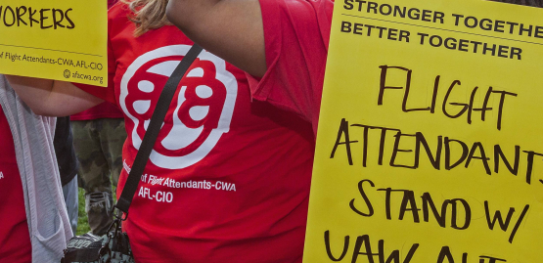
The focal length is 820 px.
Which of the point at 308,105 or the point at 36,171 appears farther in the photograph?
the point at 36,171

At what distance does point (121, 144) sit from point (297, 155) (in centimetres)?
440

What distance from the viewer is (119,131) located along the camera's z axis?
6.45 metres

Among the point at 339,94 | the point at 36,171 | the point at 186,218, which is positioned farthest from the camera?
the point at 36,171

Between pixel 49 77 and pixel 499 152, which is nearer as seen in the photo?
pixel 499 152

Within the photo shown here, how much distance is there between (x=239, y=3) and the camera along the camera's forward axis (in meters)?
1.69

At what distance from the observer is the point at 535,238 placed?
164cm

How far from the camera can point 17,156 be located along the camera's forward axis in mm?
2714

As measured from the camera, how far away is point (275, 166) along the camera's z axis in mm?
2170

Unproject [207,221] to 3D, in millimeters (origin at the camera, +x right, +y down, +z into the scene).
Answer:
(-167, 234, 2143)

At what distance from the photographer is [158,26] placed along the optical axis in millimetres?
2278

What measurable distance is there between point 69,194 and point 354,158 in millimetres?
4953

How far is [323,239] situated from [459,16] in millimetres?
522

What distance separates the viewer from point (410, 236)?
1.65 metres

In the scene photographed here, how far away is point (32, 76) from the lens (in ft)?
7.84

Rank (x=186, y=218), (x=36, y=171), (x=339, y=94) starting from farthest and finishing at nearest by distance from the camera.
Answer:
(x=36, y=171), (x=186, y=218), (x=339, y=94)

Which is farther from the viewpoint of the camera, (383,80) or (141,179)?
(141,179)

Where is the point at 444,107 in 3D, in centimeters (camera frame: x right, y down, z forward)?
(34, -5, 164)

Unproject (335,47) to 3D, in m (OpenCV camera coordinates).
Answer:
(0.13, -0.17, 1.63)

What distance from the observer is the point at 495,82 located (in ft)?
5.37

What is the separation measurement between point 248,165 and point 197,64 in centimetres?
31

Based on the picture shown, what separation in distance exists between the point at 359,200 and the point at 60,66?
1.07 m

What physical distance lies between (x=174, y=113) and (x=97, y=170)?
185 inches
